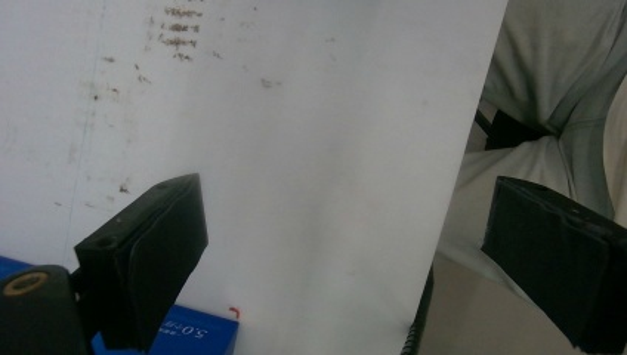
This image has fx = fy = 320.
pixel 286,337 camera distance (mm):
269
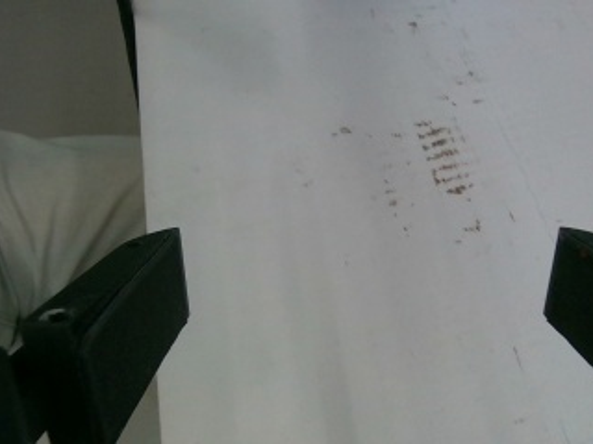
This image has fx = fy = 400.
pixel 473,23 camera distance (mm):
384
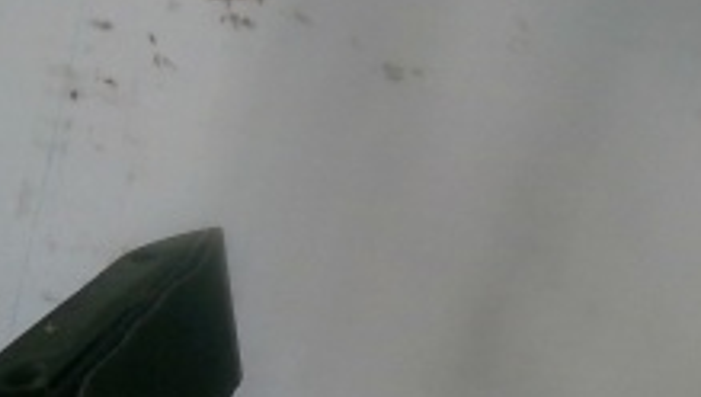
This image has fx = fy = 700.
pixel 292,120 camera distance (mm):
297
